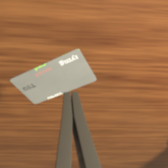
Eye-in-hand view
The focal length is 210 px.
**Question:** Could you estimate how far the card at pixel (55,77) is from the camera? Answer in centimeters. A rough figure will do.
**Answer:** About 23 cm from the camera.

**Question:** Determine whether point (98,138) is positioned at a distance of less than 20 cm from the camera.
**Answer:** No

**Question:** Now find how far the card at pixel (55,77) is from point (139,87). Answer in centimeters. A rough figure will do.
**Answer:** About 11 cm apart.

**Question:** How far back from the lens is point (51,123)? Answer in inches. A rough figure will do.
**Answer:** Estimated at 12 in.

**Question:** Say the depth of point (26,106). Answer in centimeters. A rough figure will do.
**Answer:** About 27 cm.

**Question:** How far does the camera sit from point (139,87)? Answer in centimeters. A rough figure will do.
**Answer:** 27 cm.

